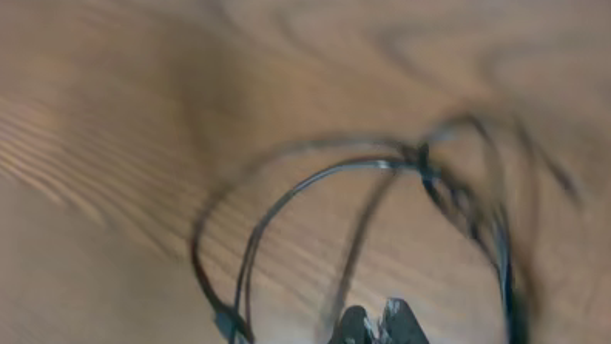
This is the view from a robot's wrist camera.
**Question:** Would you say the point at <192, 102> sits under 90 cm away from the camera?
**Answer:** yes

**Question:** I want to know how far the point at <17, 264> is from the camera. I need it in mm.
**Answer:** 549 mm

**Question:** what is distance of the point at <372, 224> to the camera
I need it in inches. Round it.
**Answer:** 16 in

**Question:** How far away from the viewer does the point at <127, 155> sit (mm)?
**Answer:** 523 mm

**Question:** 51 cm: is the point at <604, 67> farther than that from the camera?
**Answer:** no

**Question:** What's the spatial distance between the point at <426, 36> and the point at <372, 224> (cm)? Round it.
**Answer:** 17 cm

